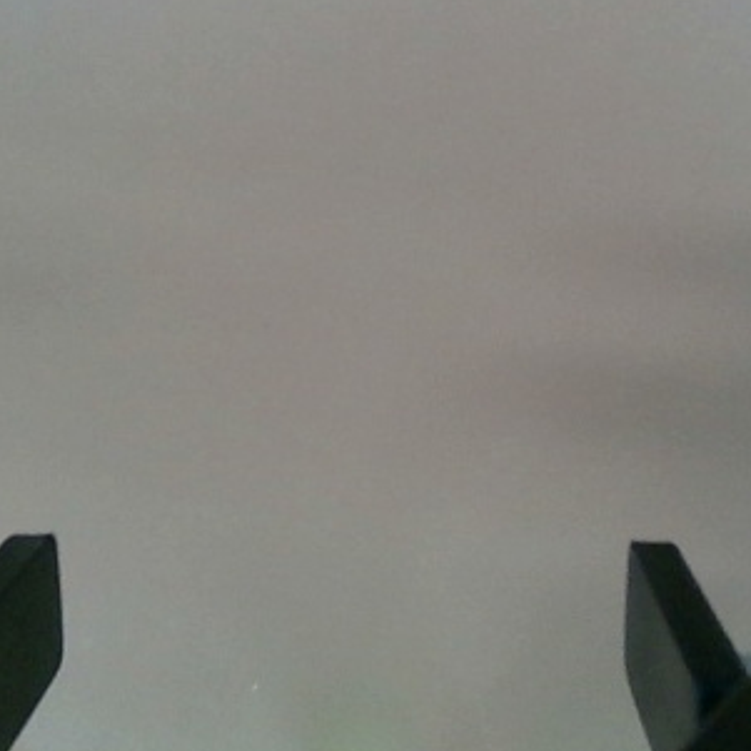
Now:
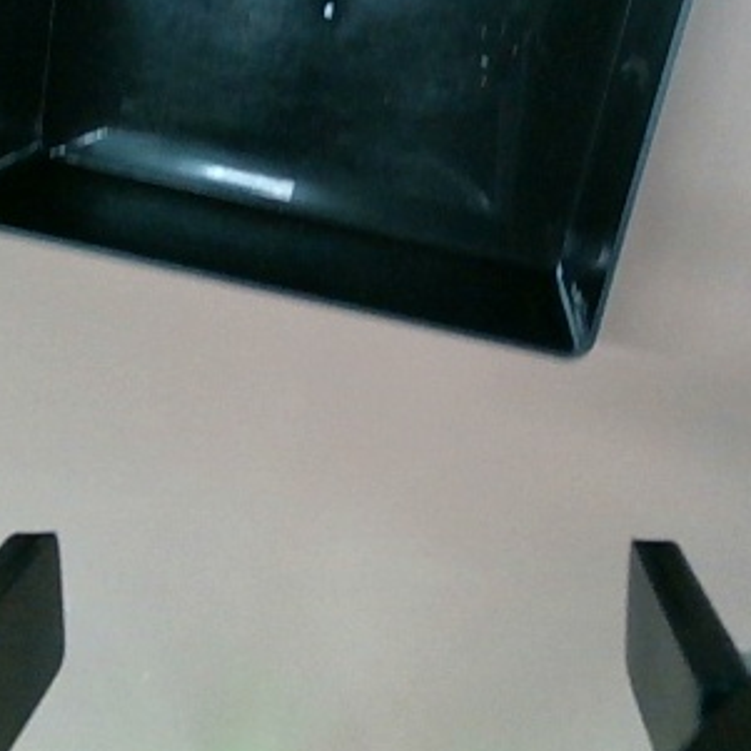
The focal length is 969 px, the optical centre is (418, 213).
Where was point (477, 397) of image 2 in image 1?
[558, 374]
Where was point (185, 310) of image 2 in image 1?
[270, 317]
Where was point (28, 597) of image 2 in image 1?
on the gripper
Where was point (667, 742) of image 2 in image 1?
on the gripper
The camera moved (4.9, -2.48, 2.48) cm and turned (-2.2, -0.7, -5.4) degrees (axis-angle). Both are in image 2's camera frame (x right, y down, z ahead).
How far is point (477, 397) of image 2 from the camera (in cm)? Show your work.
Same point in image 1: (558, 374)
Lens distortion: small
Corrected for the turn = (558, 374) rotated by (2.2, 0.7, 5.4) degrees = (555, 349)
Disparity in x = 555 - 477 = 78 px
Pixels from centre = 555 - 418 = 137 px
Depth = (focal length * move right - pixels from centre * move ahead) / disparity = (969 * 4.9 - 137 * 2.48) / 78 = (4748.1 - 339.76) / 78 = 4408.34 / 78 = 56.5 cm
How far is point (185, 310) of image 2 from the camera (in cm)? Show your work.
Same point in image 1: (270, 317)
Lens distortion: small
Corrected for the turn = (270, 317) rotated by (2.2, 0.7, 5.4) degrees = (275, 266)
Disparity in x = 275 - 185 = 90 px
Pixels from centre = 275 - 418 = -143 px
Depth = (focal length * move right - pixels from centre * move ahead) / disparity = (969 * 4.9 - (-143) * 2.48) / 90 = (4748.1 - (-354.64)) / 90 = 5102.74 / 90 = 56.7 cm
